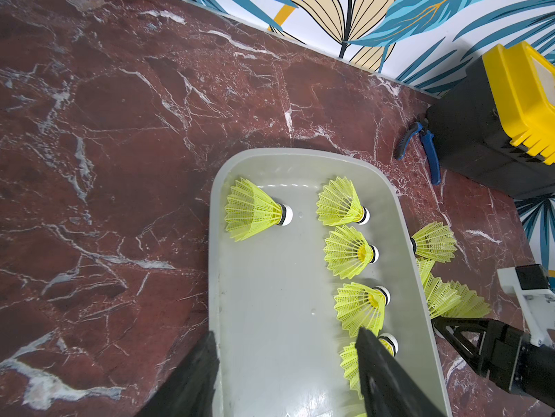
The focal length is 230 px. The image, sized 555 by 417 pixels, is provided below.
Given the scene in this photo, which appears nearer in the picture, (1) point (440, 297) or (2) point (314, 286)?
(2) point (314, 286)

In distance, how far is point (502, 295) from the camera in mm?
456

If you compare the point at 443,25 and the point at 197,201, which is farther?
the point at 443,25

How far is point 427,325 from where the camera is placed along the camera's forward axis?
28.0 cm

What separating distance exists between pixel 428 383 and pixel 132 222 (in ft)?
1.248

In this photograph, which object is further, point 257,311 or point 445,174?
point 445,174

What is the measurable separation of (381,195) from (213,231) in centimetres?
24.3

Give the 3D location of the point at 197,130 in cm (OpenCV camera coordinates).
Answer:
(-10.3, -9.5, 30.6)

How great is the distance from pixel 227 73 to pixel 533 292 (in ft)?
1.609

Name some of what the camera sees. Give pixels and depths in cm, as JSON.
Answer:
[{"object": "lone shuttlecock", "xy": [253, 211], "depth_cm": 24.0}]

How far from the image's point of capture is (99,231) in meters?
0.237

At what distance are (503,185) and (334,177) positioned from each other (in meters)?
0.492

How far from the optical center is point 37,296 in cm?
20.8

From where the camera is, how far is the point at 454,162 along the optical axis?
47.0 centimetres

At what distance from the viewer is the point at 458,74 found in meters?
0.562

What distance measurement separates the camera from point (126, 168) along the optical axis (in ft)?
0.861

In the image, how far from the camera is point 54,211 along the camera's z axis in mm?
228

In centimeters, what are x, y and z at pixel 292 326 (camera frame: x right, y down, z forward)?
(1.9, 13.2, 27.7)
